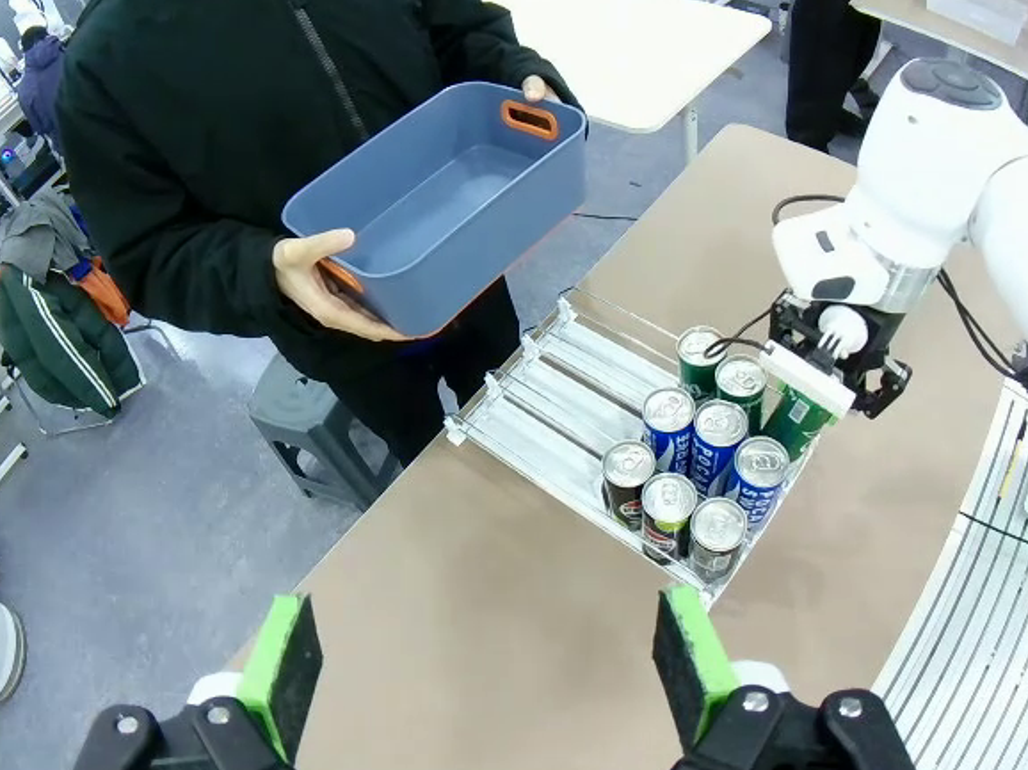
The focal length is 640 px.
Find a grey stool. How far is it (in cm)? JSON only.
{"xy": [297, 411], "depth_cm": 148.6}
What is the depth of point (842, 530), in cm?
62.6
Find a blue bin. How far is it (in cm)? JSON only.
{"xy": [452, 192], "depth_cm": 68.2}
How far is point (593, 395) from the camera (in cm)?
78.4
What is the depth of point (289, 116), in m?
0.610
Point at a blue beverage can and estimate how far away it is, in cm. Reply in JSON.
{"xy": [721, 420], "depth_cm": 58.1}
